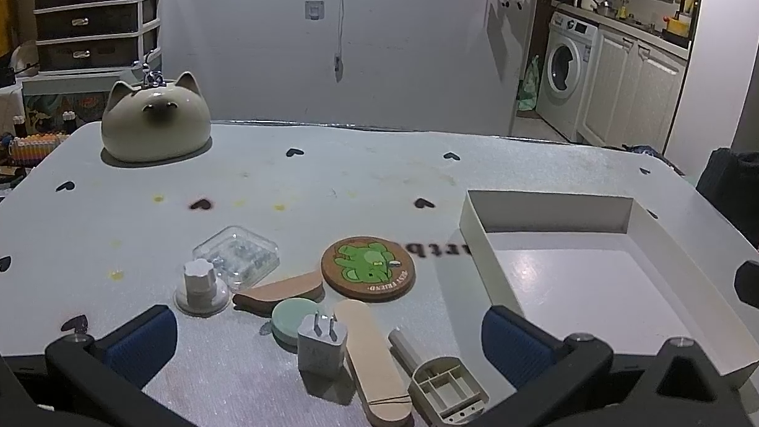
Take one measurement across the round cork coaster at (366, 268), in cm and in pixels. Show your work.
Physical span ≈ 9.7 cm
Edge pixels: (321, 268), (414, 268)
Span in pixels = 414 - 321 = 93 px
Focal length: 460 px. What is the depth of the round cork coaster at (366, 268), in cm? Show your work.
Distance = focal length × physical span / span in pixels = 460 × 9.7 / 93 = 48.0 cm
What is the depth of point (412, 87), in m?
1.373
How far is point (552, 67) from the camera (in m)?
2.946
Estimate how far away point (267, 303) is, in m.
0.413
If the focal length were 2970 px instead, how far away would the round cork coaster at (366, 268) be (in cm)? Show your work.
Distance = focal length × physical span / span in pixels = 2970 × 9.7 / 93 = 309.8 cm
